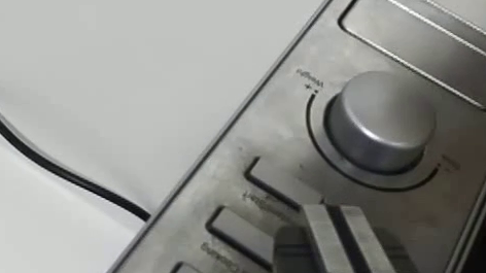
Operator: An arrow in the image starts at the button at x=238, y=233 and ends at the knob. Ignoring vertical movement, which way does it point, right or left?
Robot: Right
Operator: If the aim is to nudge the button at x=238, y=233 so it ends up further from the knob, should the gripper contact the button at x=238, y=233 on its right or left side from the camera's perspective?
Robot: Right
Operator: Cutting away the image from the top down, is the knob gone before the button at x=238, y=233?
Robot: Yes
Operator: Which of the button at x=238, y=233 or the knob leaves more empty space between itself and the bottom of the image?
Robot: The knob
